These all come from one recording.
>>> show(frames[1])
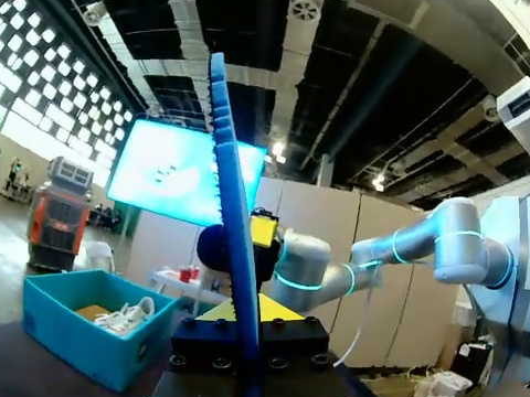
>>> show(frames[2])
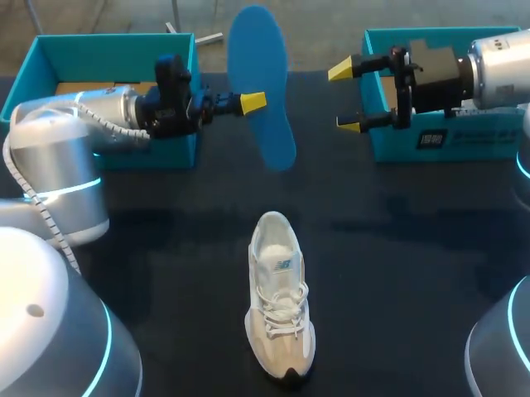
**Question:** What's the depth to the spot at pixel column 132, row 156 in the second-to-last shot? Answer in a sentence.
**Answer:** The camera depth at the spot at pixel column 132, row 156 in the second-to-last shot is 1.47 metres.

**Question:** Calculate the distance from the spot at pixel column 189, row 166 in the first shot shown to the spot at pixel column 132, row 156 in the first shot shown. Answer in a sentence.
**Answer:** Measured in 3D, the distance from the spot at pixel column 189, row 166 in the first shot shown to the spot at pixel column 132, row 156 in the first shot shown is 0.45 metres.

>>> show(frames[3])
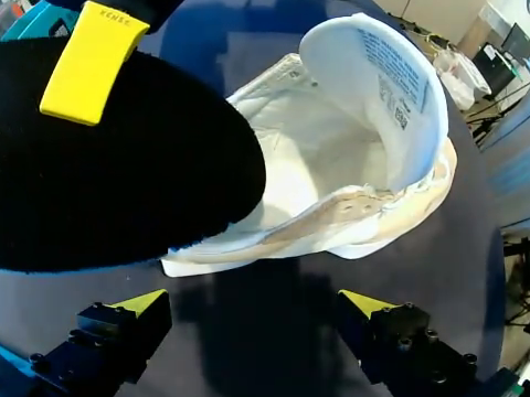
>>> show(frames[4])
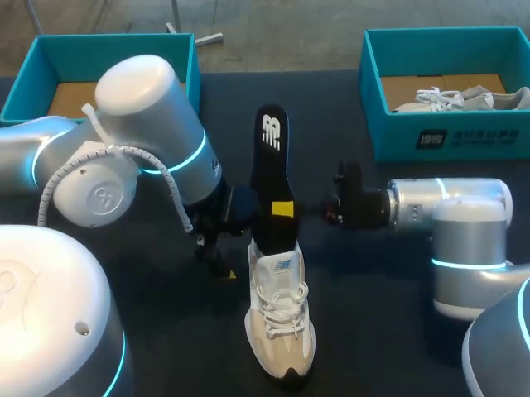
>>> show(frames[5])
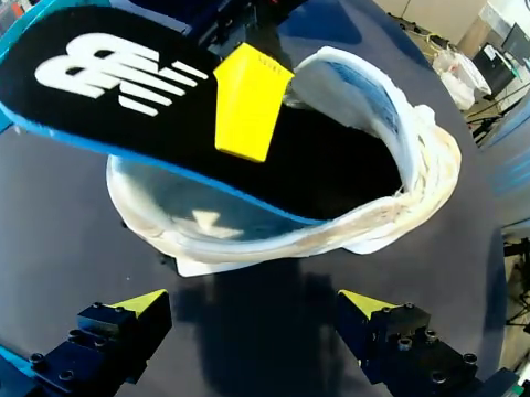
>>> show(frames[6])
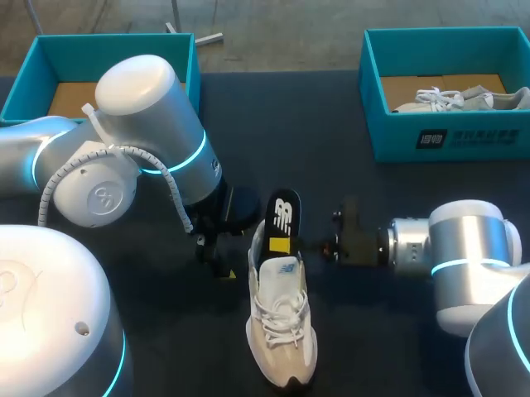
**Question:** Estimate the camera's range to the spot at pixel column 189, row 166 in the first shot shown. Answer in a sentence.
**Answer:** The spot at pixel column 189, row 166 in the first shot shown has a depth from the camera of 1.56 metres.

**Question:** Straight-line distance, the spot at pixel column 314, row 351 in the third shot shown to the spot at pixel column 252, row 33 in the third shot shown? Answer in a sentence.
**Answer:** Measured point to point, the spot at pixel column 314, row 351 in the third shot shown and the spot at pixel column 252, row 33 in the third shot shown are 0.39 metres apart.

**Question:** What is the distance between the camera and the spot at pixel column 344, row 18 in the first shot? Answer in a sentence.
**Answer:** The spot at pixel column 344, row 18 in the first shot is at a depth of 3.13 metres.

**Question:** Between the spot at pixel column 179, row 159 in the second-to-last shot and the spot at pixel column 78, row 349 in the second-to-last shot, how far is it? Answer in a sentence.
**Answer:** The spot at pixel column 78, row 349 in the second-to-last shot and the spot at pixel column 179, row 159 in the second-to-last shot are 0.07 metres apart.

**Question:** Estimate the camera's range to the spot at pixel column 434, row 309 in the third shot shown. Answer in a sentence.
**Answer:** The spot at pixel column 434, row 309 in the third shot shown sits 0.18 metres from the camera.

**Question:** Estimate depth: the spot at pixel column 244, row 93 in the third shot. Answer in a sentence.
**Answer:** In camera coordinates, the spot at pixel column 244, row 93 in the third shot has a depth of 0.12 metres.

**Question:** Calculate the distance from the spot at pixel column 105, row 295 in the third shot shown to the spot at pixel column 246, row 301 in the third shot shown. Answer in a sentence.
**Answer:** A straight line from the spot at pixel column 105, row 295 in the third shot shown to the spot at pixel column 246, row 301 in the third shot shown would be 0.13 metres long.

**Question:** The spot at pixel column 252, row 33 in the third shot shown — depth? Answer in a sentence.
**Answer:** Seen from the camera, the spot at pixel column 252, row 33 in the third shot shown lies at a depth of 0.28 metres.

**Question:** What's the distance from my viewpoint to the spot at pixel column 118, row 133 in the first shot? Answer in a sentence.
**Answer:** Measured from the camera, the spot at pixel column 118, row 133 in the first shot is 6.68 metres away.

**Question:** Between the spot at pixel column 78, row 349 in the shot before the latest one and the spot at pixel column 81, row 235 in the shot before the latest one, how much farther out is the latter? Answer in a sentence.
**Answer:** The additional distance from the camera to the spot at pixel column 81, row 235 in the shot before the latest one, beyond the spot at pixel column 78, row 349 in the shot before the latest one, is 0.14 metres.

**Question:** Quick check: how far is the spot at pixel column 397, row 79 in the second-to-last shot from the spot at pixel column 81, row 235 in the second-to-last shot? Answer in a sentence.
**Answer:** As the crow flies, the spot at pixel column 397, row 79 in the second-to-last shot to the spot at pixel column 81, row 235 in the second-to-last shot is 0.44 metres.

